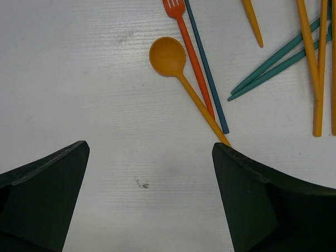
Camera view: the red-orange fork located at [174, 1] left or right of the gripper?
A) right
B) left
A
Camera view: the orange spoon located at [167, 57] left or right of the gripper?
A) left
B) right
B
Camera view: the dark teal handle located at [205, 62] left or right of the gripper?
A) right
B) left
A
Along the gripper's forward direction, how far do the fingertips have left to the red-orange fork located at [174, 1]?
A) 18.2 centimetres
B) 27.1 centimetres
A
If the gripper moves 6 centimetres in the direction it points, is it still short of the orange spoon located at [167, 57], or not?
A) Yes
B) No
A
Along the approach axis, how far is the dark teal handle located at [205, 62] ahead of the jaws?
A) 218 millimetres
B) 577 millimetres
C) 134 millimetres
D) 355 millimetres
C
